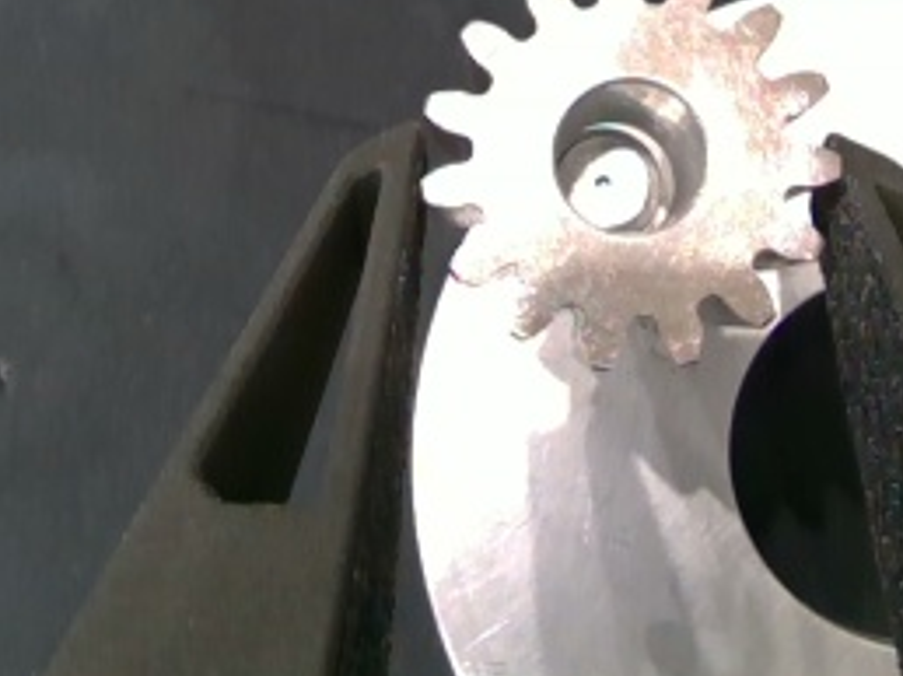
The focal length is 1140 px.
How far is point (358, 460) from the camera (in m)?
0.08
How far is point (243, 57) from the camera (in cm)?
17.8
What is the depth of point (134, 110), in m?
0.18
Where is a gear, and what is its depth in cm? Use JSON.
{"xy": [614, 78], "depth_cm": 11.1}
